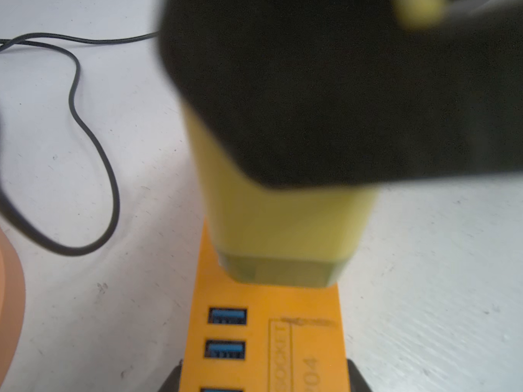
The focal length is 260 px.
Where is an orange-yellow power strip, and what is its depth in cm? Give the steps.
Pixel: (265, 374)
Edges: (188, 333), (342, 333)
Size in pixels = 342 − 188 = 154 px
Physical size ≈ 4.7 cm
Distance = focal length × physical size / size in pixels = 260 × 4.7 / 154 = 7.9 cm
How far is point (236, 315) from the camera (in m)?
0.08
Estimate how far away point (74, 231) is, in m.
0.14
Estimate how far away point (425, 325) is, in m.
0.11
